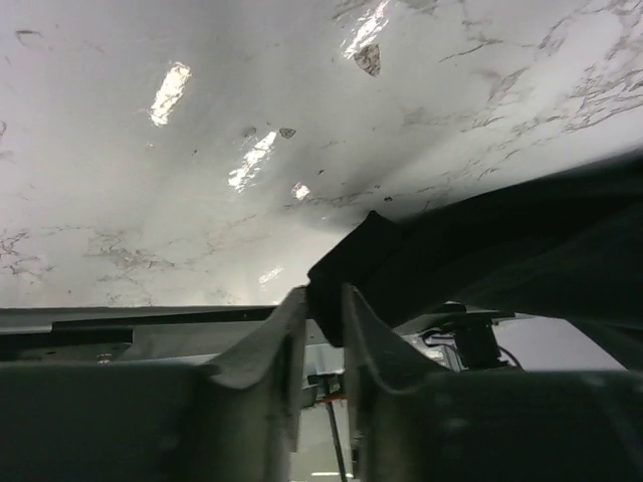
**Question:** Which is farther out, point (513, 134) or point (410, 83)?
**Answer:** Point (513, 134)

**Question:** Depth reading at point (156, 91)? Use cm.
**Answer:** 9.7 cm

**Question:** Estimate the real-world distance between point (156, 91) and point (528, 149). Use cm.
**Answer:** 14.2 cm

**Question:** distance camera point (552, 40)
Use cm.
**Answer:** 10.8 cm

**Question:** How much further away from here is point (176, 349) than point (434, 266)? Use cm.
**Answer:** 18.3 cm

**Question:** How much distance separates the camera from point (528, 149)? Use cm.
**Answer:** 16.3 cm

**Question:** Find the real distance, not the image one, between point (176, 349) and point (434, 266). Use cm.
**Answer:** 27.9 cm

